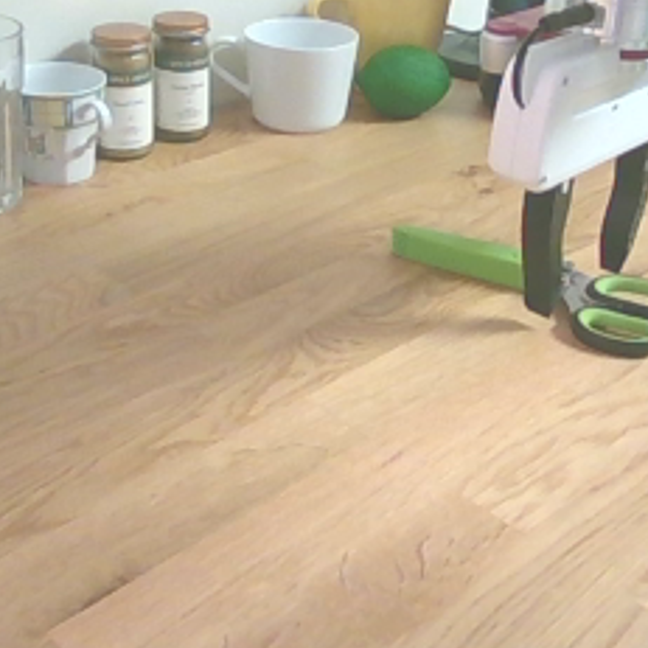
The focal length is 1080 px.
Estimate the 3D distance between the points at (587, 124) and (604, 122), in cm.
1.9
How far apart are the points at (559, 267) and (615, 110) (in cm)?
10.2
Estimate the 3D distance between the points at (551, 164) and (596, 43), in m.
0.072
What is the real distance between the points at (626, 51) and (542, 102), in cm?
7.5
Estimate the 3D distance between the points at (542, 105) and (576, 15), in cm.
5.8
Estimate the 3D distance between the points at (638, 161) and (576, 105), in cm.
11.9
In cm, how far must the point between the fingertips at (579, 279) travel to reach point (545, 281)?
5.3
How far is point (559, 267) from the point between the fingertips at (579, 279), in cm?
5.6
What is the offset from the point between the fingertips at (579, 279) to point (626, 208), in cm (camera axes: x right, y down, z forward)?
3.3, -4.6, 0.6
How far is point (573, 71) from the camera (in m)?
0.591
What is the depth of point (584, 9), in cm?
60.8
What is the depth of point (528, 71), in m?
0.585
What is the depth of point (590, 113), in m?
0.620
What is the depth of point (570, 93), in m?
0.597
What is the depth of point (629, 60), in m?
0.623
